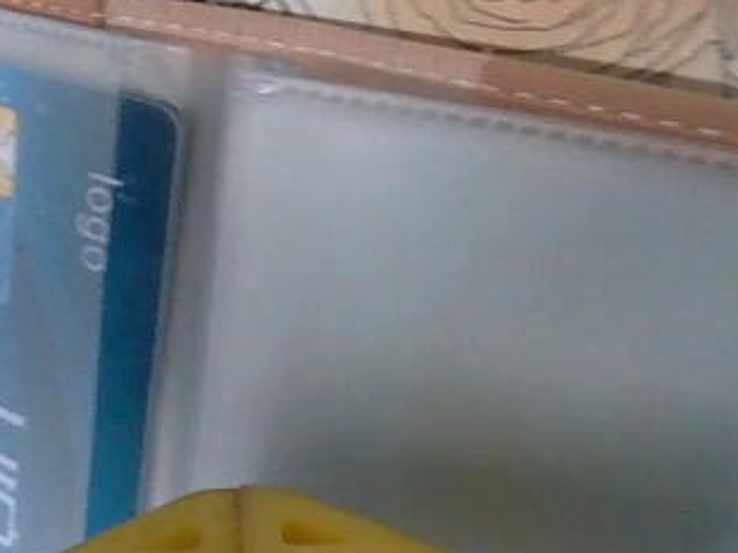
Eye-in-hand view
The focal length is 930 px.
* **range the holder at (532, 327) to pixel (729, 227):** 0.020 m
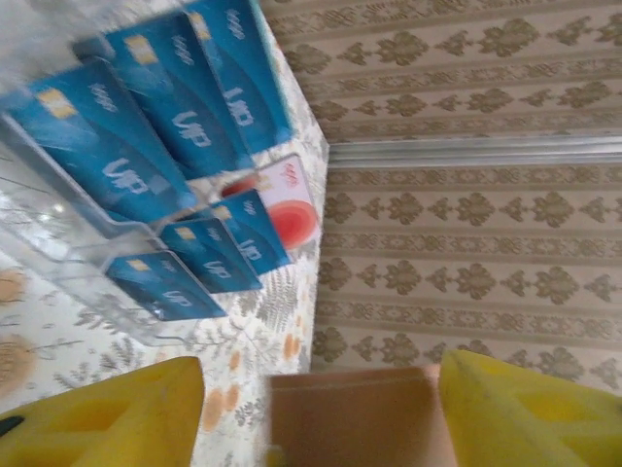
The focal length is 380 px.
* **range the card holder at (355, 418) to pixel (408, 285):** 0.670 m
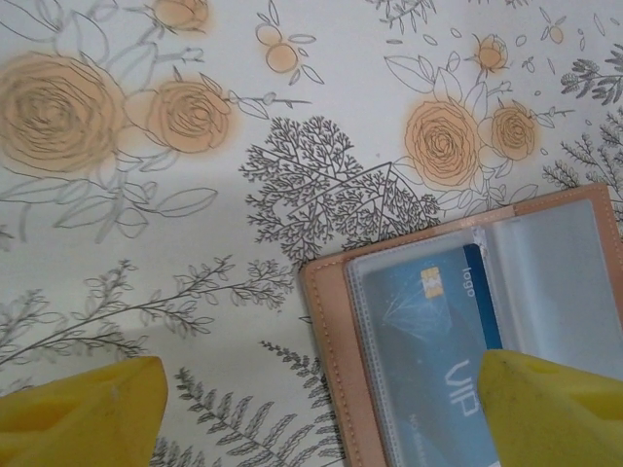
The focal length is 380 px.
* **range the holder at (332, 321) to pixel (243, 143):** 0.072 m
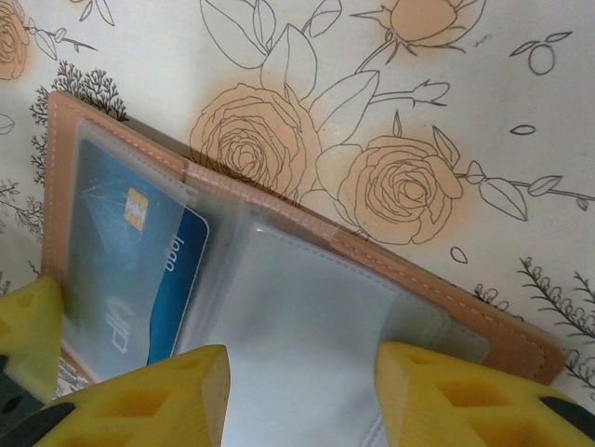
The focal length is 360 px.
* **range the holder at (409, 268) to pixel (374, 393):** 0.038 m
